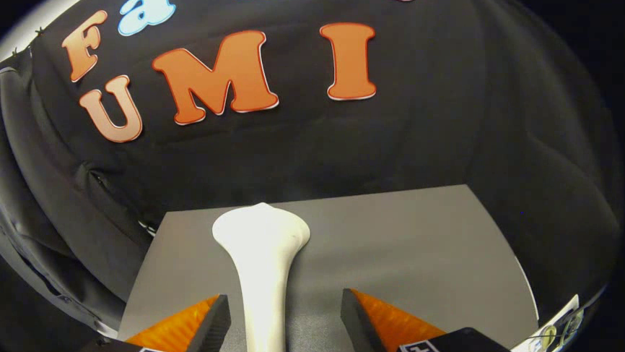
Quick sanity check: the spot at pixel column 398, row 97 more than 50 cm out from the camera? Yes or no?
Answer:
yes
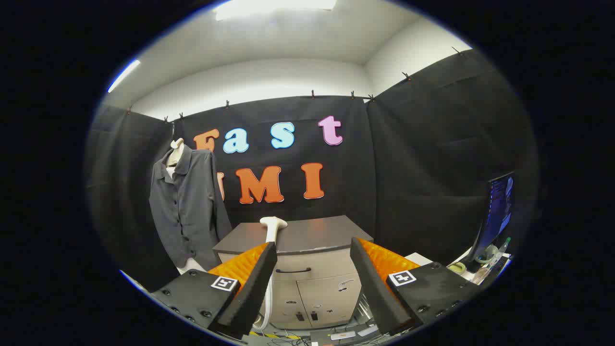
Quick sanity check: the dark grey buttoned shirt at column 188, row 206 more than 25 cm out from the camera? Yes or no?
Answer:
yes
